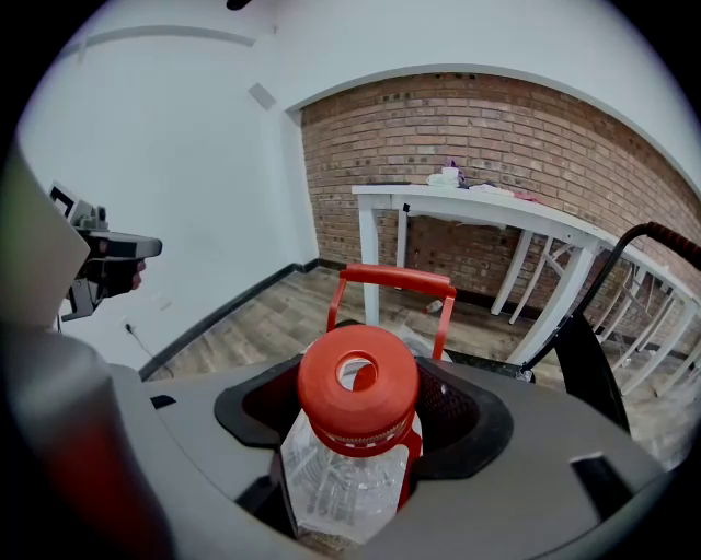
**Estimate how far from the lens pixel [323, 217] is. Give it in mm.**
1353 millimetres

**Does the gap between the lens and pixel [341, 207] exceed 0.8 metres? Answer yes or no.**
Yes

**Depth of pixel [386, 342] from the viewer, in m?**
0.094 metres

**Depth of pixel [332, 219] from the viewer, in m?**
1.321 metres

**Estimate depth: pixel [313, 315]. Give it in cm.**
107.6 centimetres

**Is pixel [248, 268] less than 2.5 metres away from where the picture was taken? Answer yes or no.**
Yes

